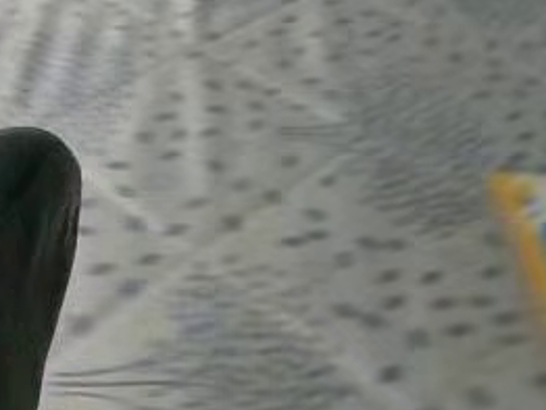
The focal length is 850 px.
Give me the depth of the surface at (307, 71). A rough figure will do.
16 inches
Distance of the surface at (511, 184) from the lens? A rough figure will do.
14 inches
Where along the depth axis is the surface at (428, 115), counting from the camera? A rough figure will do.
15 inches
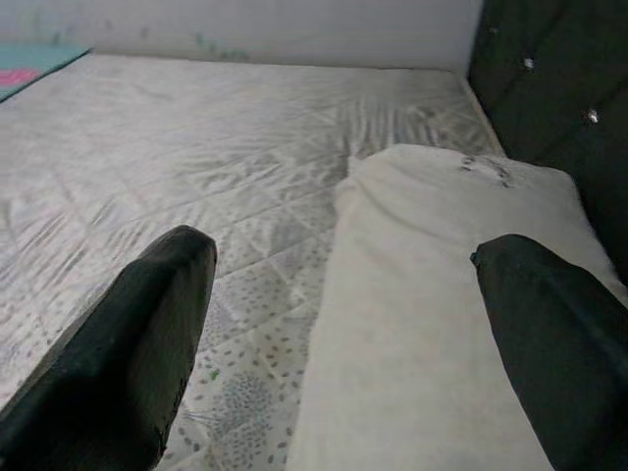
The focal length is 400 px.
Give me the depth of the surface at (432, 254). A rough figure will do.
15 inches
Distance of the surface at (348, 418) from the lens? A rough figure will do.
12 inches
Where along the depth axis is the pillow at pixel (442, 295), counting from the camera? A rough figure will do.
13 inches
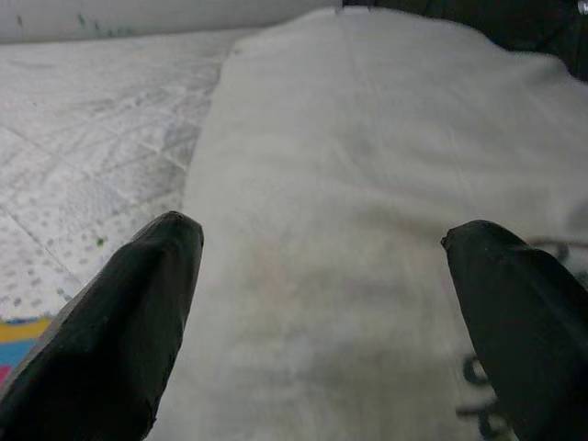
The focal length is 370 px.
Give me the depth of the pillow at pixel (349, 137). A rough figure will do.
8 inches
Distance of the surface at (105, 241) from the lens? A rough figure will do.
15 inches
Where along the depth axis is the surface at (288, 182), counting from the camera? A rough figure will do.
7 inches
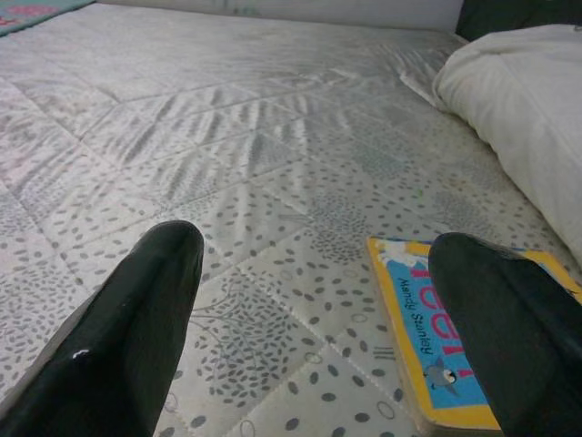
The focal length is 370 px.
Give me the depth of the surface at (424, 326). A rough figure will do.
11 inches
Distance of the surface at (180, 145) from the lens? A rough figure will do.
19 inches
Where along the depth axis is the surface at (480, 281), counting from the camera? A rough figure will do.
3 inches
